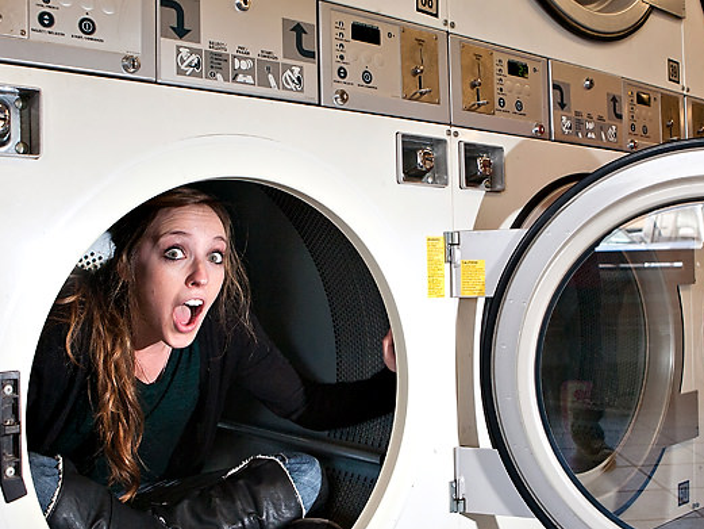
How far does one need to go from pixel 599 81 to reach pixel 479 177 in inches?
21.0

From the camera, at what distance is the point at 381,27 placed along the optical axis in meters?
1.65

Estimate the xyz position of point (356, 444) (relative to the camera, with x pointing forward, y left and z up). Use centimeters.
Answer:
(179, -1, -37)

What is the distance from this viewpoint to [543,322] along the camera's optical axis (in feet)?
5.55

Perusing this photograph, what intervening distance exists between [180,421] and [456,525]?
585mm

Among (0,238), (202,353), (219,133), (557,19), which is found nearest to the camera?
(0,238)

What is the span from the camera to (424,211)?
5.67 ft

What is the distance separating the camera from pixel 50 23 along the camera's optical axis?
1.23 m

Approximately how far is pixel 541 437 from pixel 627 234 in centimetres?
42

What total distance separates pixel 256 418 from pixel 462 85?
82 cm

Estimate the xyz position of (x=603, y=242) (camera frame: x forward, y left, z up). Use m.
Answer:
(1.67, -0.48, 0.04)

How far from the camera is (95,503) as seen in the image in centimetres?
140

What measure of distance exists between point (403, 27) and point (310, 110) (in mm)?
302

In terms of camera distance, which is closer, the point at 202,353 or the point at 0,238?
the point at 0,238

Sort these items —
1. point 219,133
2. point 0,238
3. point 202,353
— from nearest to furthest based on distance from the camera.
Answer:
point 0,238, point 219,133, point 202,353

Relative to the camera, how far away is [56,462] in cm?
140

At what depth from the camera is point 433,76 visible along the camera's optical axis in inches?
68.4

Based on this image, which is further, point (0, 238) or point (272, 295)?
point (272, 295)

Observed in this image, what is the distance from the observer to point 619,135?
218cm

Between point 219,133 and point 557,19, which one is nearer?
point 219,133

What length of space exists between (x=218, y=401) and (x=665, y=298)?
926mm

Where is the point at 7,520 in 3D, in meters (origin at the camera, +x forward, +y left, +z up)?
(1.20, 0.47, -0.35)

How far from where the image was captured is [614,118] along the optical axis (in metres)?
2.17
